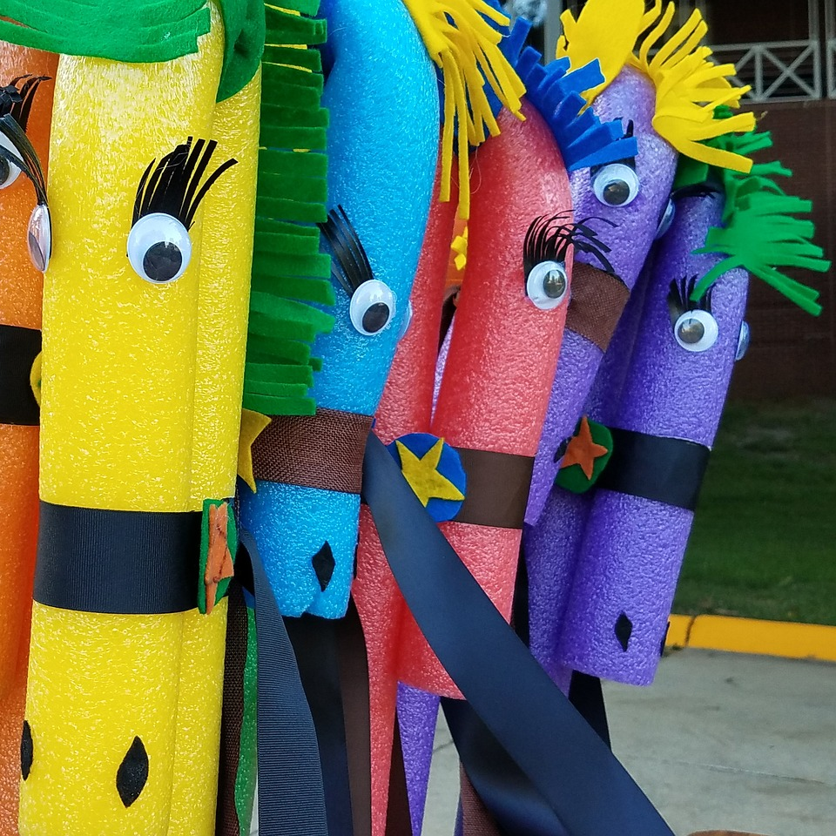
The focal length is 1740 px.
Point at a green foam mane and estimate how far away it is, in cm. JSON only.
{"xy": [760, 225], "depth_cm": 111.4}
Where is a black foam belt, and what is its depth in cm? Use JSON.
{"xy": [117, 561], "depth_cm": 76.0}
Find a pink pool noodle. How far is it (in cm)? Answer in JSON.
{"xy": [495, 352], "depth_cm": 95.5}
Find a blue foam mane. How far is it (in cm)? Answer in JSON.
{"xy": [567, 104], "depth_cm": 93.5}
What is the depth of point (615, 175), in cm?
103.0
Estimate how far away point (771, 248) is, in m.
1.11
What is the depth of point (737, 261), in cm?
110.2
